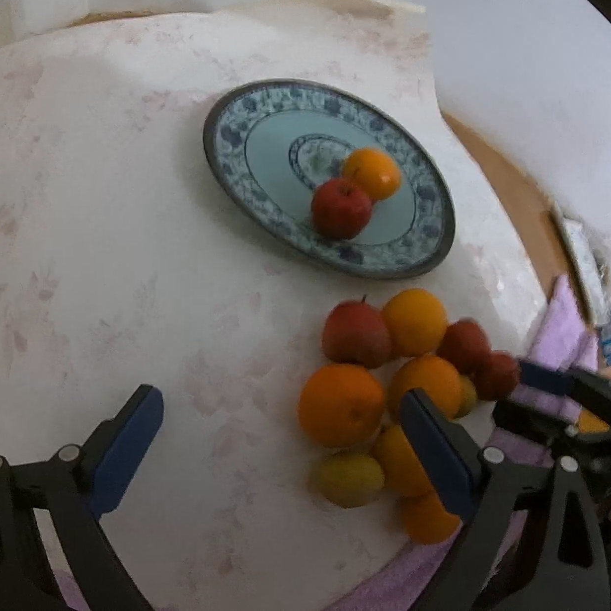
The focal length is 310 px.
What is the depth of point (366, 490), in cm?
10.4
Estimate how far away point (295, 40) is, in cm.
26.4
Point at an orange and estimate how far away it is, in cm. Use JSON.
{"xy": [341, 403], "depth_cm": 10.9}
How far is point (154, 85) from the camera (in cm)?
17.9
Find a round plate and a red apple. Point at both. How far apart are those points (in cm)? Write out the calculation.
Round plate: pixel (277, 138), depth ≈ 18.2 cm
Red apple: pixel (341, 203), depth ≈ 14.1 cm
Gap in the image plane ≈ 6.9 cm
Depth gap = 18.2 - 14.1 = 4.1 cm
Total distance = √(gap in the image plane² + depth gap²) = √(6.9² + 4.1²) = 8.0 cm
